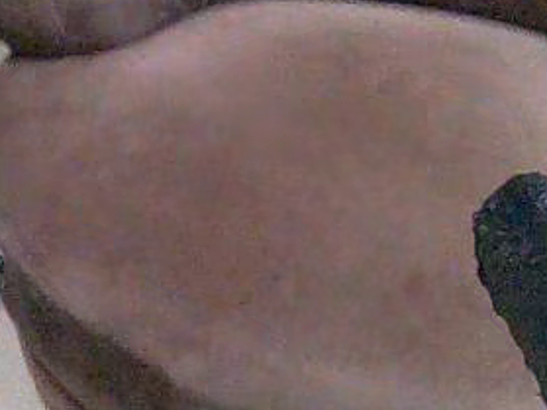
[request] From the camera, how far is the spot at x=2, y=201? A rough figure will do. Don't use digits.
[reply] six hundred thirty-two millimetres
[request] Checking: how far is the spot at x=542, y=116 from my camera right now? A rough figure will do. Don't use digits.
[reply] seven hundred fifteen millimetres
[request] Can you tell me which is farther away, the spot at x=438, y=279 or the spot at x=20, y=63?
[reply] the spot at x=20, y=63
